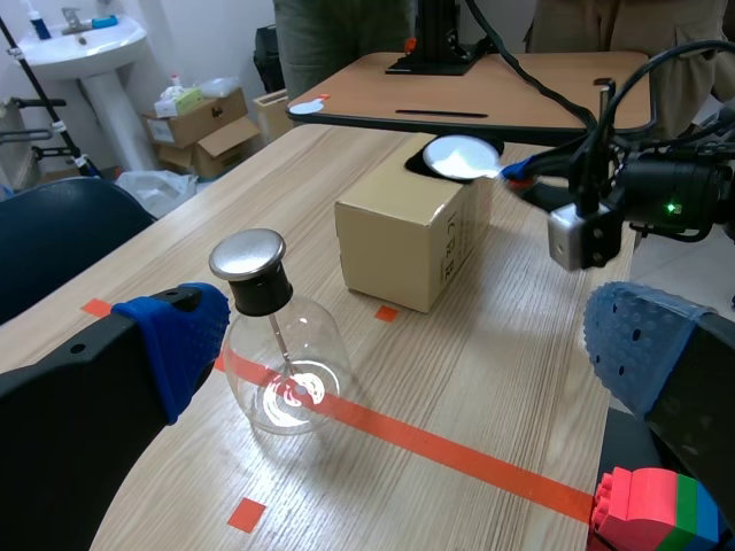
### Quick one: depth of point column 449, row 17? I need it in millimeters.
1027mm.

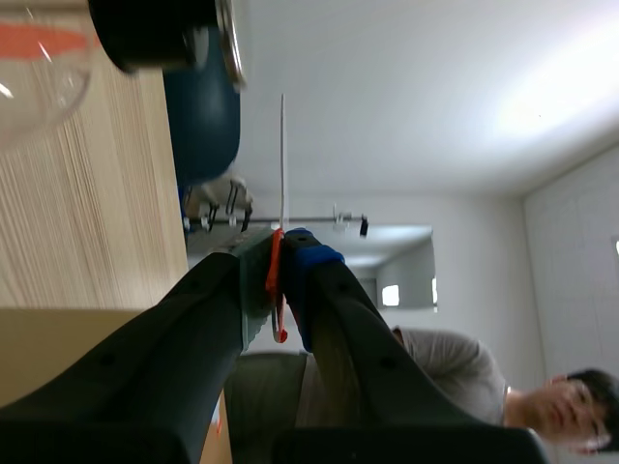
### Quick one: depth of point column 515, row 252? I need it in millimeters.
2484mm.

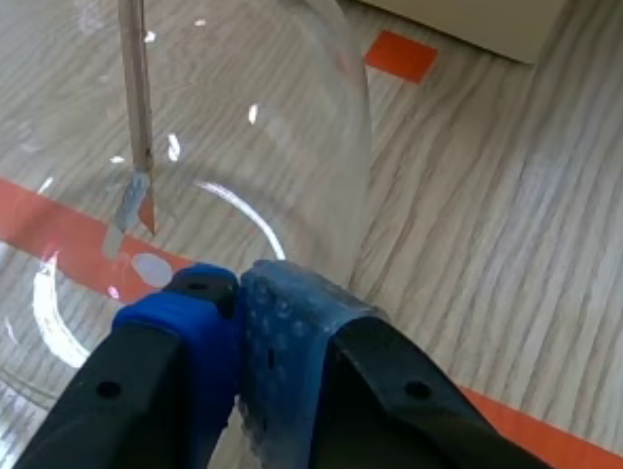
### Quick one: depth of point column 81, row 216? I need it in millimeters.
136mm.

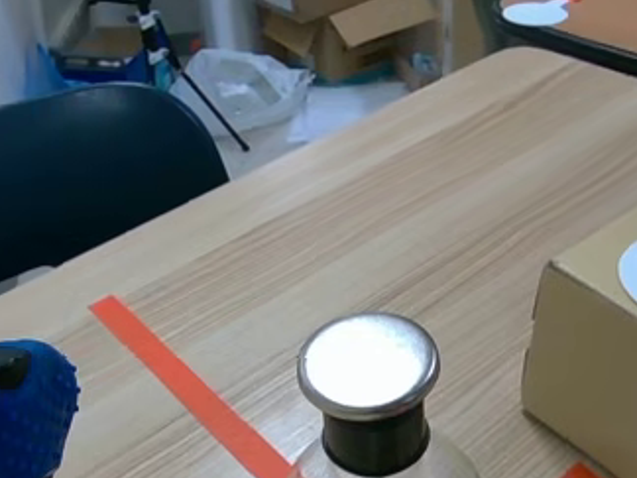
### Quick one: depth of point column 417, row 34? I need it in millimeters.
2366mm.

